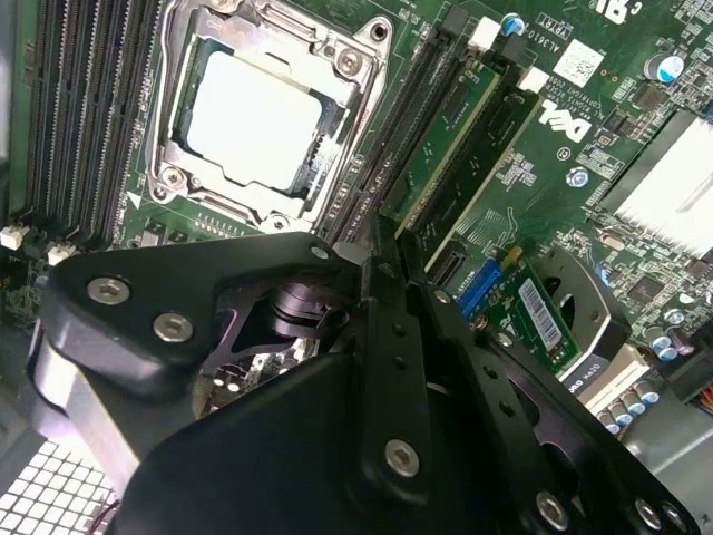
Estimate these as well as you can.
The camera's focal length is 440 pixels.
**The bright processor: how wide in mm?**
I'd put it at 44 millimeters.

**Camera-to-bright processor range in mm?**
Roughly 161 millimeters from the viewpoint.

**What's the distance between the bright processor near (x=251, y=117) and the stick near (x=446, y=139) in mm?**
Close to 71 millimeters.

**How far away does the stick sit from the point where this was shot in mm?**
Roughly 154 millimeters from the viewpoint.

